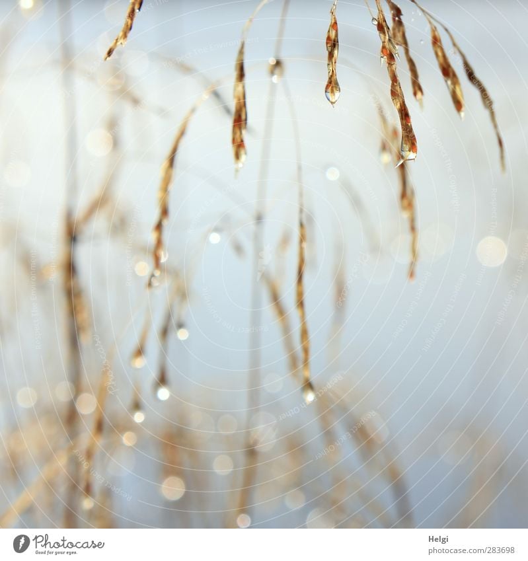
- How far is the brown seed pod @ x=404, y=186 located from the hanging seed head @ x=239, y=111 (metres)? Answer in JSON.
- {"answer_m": 0.031}
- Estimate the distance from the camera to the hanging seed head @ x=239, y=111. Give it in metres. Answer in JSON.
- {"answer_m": 0.100}
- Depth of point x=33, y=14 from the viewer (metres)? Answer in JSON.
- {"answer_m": 0.116}
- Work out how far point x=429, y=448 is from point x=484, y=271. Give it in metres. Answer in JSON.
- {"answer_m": 0.030}
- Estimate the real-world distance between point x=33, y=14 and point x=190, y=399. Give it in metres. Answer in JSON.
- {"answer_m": 0.065}
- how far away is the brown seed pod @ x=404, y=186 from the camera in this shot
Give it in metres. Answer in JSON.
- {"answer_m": 0.116}
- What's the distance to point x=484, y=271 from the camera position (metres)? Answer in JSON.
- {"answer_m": 0.120}
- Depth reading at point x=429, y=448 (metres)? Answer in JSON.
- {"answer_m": 0.120}
